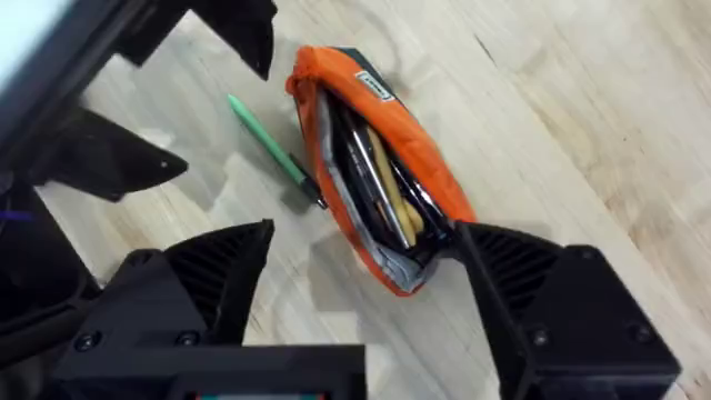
Question: Is point (x=408, y=96) nearer than 20cm to the camera or not? Reply YES or NO.
Answer: NO

Question: Tell me which of point (x=240, y=50) and point (x=670, y=318) is more distant from the lens.
Answer: Point (x=670, y=318)

Question: Distance of point (x=537, y=65) from the lens?
Answer: 38.4cm

